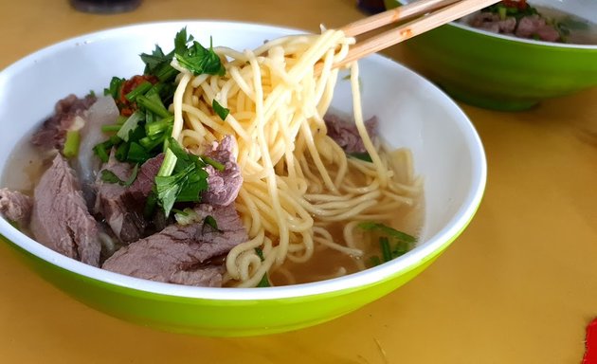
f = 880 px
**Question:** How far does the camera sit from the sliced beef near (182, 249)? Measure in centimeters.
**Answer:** about 35.5 cm

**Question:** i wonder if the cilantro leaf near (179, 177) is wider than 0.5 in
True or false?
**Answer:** true

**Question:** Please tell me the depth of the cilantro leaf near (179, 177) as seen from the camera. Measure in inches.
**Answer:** about 14.2 in

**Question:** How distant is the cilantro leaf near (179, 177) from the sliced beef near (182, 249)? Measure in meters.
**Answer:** about 0.030 m

